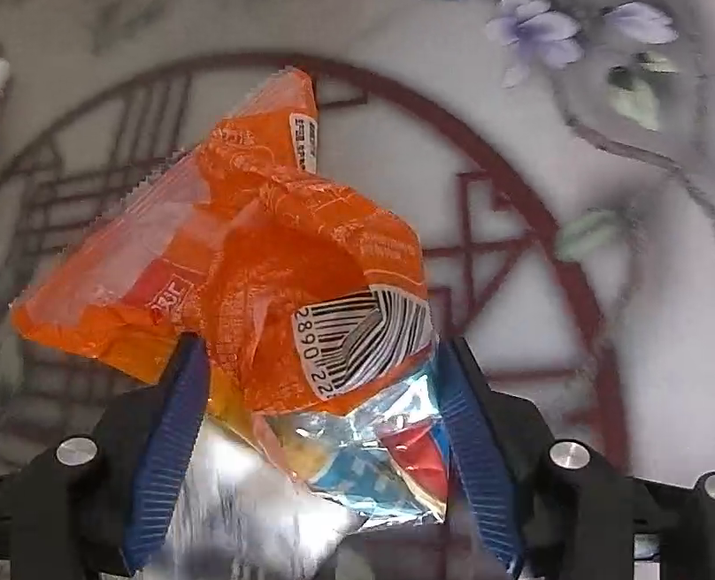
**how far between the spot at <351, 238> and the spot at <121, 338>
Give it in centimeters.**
Best guess: 6.2 cm.

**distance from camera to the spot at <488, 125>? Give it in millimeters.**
About 213 mm from the camera.

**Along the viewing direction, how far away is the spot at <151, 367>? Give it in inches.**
Estimated at 5.2 in.

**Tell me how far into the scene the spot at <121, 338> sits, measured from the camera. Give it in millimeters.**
Its depth is about 127 mm.

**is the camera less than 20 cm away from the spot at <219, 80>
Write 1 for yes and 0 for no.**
0

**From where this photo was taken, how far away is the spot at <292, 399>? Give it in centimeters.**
I'd say 12.2 cm.

